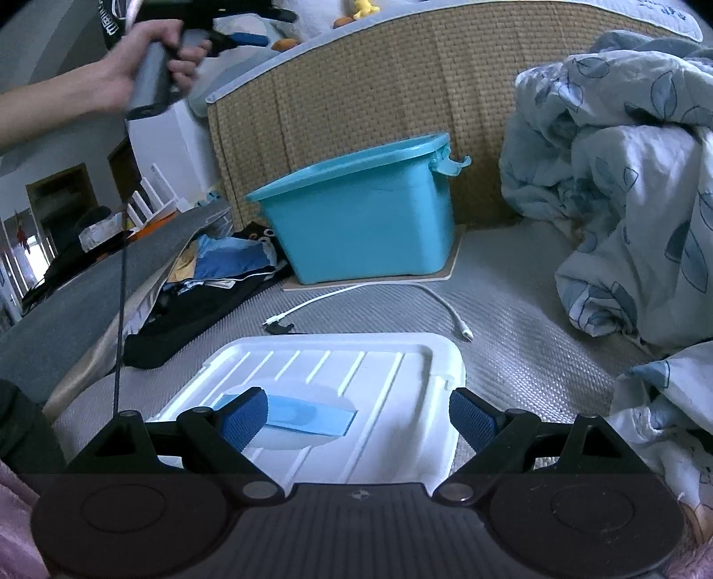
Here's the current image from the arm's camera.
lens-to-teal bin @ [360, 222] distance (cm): 37.7
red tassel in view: No
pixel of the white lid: [383, 369]
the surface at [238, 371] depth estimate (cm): 30.2
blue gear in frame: No
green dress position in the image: Not visible
